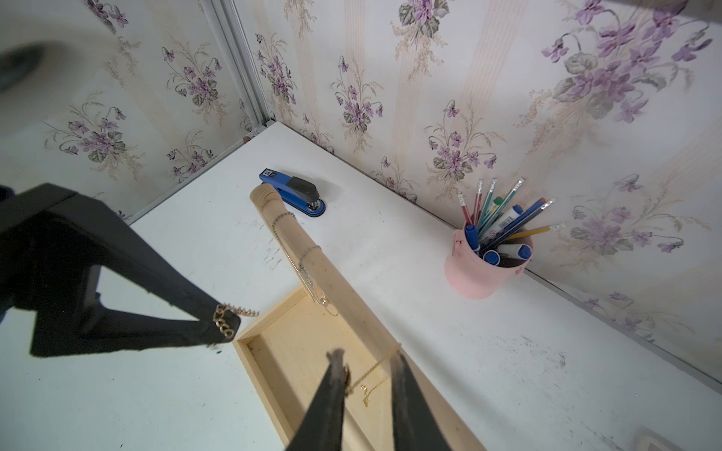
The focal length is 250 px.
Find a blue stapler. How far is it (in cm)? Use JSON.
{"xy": [299, 193], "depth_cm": 48.3}
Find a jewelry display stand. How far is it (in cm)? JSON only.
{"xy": [322, 318], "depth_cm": 40.9}
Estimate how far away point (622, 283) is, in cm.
38.4
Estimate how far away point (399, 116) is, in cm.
44.8
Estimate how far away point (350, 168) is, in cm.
58.6
